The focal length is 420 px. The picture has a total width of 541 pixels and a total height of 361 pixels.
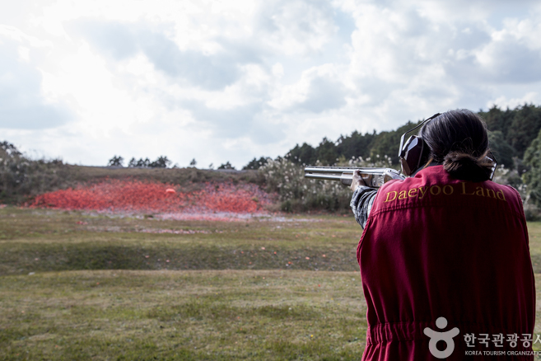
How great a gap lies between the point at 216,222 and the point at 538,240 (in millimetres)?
11350

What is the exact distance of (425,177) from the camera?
1.60 meters

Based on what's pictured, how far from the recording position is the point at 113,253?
34.6 feet

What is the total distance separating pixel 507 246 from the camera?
59.7 inches

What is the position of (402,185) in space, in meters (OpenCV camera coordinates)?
(0.51, 0.02, 1.63)

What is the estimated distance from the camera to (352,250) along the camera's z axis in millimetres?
11663

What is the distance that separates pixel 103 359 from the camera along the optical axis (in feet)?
14.3

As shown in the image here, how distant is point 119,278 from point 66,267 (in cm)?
191

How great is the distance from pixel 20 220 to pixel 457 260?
16.4 metres

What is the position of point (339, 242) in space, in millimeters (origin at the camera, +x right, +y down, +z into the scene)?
(2093, 1880, 12695)

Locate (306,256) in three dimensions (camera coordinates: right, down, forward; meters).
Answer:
(0.96, 2.01, 11.08)

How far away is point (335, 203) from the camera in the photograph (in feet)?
73.7

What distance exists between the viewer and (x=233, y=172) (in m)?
28.9

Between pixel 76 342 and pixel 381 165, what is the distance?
21.6m

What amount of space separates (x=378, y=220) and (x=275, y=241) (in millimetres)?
11213

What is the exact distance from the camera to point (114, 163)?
31.8 metres

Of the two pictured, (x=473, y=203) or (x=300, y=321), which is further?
(x=300, y=321)

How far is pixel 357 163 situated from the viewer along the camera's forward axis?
2530cm

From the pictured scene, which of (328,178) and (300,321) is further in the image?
(300,321)

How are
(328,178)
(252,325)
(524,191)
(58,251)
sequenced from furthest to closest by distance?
(524,191), (58,251), (252,325), (328,178)

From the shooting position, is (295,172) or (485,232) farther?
(295,172)

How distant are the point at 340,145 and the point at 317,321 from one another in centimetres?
3733

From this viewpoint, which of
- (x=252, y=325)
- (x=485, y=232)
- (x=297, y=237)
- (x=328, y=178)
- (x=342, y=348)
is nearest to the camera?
(x=485, y=232)
